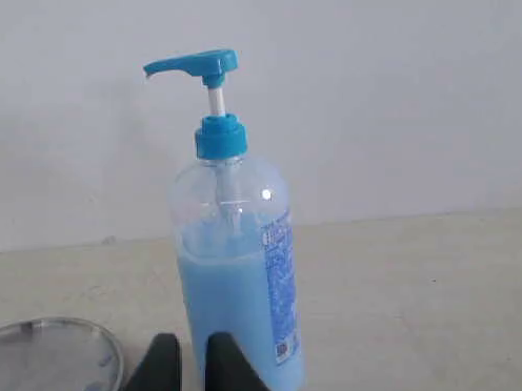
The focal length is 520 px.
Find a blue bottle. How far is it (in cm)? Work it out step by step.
Pixel: (237, 215)
Opposite edges: (175, 237), (291, 218)
Span in the image = sqrt((291 - 175)**2 + (237 - 218)**2) = 118 px
Actual span ~ 8.4 cm
Distance from the camera = focal length * actual span / span in the image = 520 * 8.4 / 118 = 37.0 cm
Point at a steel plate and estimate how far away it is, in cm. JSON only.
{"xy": [22, 390], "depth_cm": 48.2}
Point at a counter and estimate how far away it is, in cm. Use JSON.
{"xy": [421, 336], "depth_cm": 46.4}
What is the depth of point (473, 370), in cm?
41.8
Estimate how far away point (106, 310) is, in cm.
59.0
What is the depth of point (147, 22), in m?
0.62
